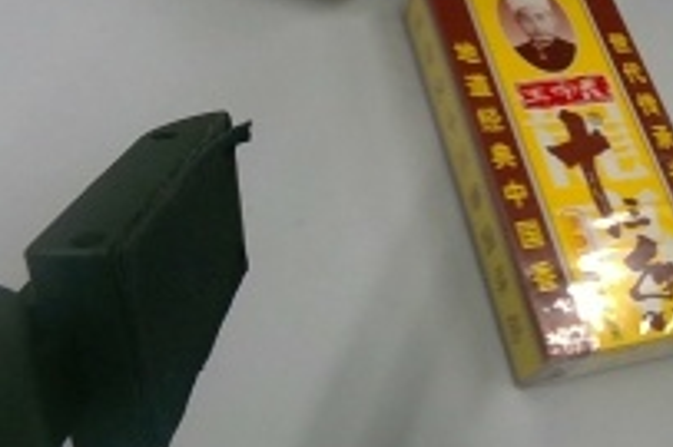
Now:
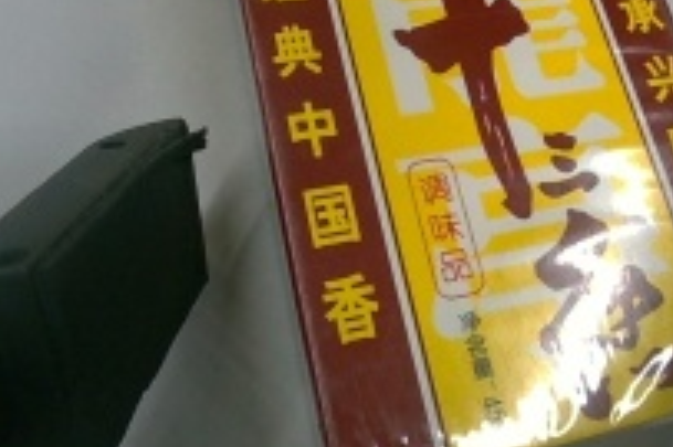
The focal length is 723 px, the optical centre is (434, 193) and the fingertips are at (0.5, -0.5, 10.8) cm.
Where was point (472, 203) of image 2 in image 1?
[592, 230]
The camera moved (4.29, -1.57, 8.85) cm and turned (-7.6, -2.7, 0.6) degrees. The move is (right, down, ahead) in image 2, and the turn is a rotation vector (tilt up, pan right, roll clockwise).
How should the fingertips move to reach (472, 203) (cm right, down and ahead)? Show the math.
Same point in image 1: (592, 230)
Lens distortion: small
With the camera's turn undone = (592, 230) rotated by (7.6, 2.7, -0.6) degrees = (628, 132)
Shift in x = 628 − 472 = 156 px
Pixels from centre = 628 − 434 = 194 px
Depth = (focal length × move right − pixels from centre × move ahead) ÷ shift = (723 × 4.29 − 194 × 8.85) ÷ 156 = (3101.67 − 1716.9) ÷ 156 = 1384.77 ÷ 156 = 8.9 cm
Right of the camera = (x − centre x) × depth ÷ focal length = (472 − 434) × 8.9 ÷ 723 = 0.5 cm
Down from the camera = (y − centre y) × depth ÷ focal length = (203 − 193) × 8.9 ÷ 723 = 0.1 cm
From the fingertips = (right, down, depth) − fingertips = (0.5, 0.1, 8.9) − (0.5, -0.5, 10.8) = (0.0, 0.6, -1.9) cm
Between the fingers? yes
